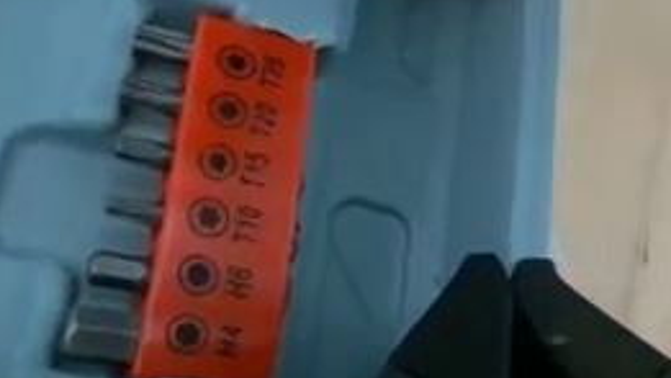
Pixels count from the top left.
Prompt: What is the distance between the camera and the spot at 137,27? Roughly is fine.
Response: 11 centimetres

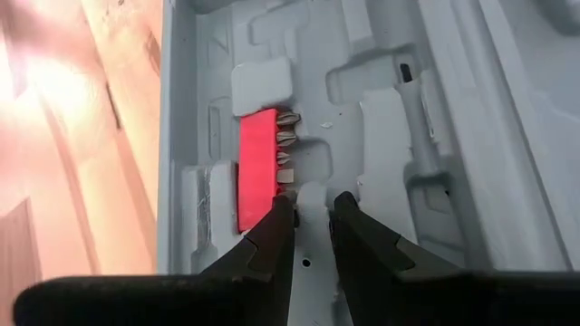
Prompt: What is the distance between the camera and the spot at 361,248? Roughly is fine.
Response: 8 centimetres

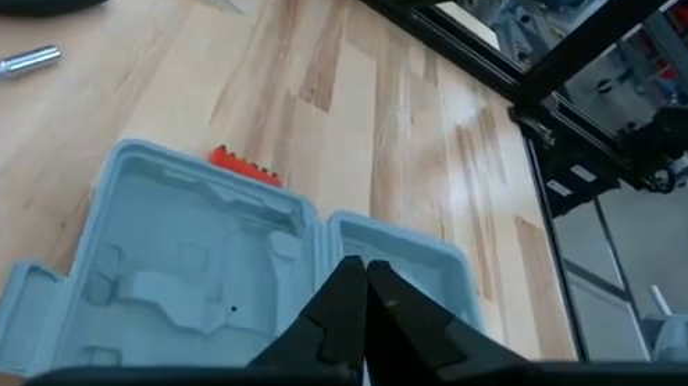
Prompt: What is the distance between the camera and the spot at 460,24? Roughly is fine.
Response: 59 centimetres

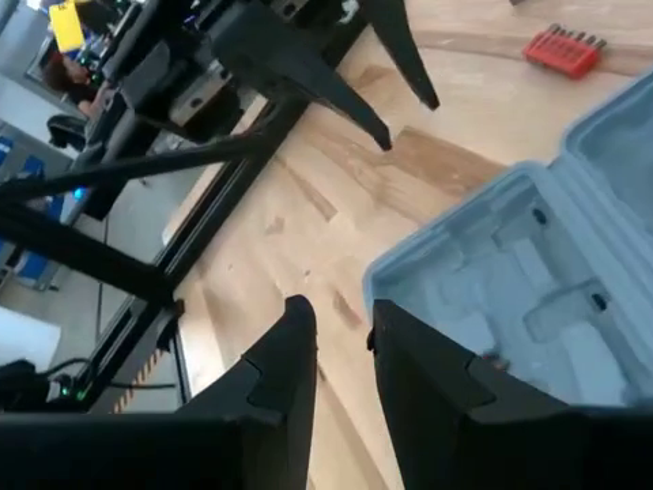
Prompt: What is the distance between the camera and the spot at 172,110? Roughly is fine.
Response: 21 centimetres

